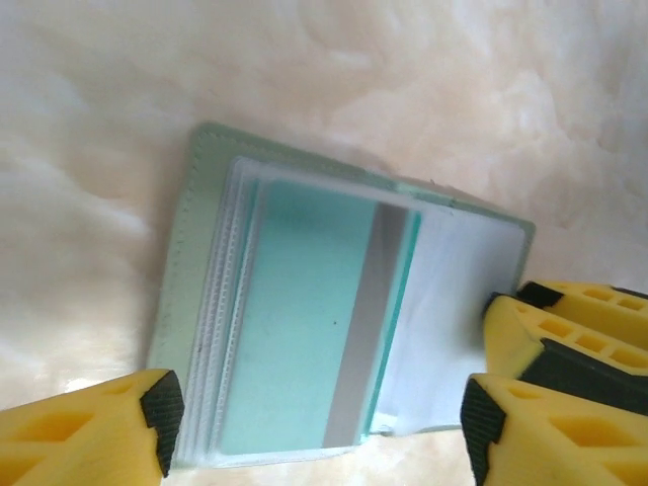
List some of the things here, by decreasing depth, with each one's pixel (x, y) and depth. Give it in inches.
green card holder: [312, 306]; 5.5 in
teal plastic card: [305, 297]; 5.4 in

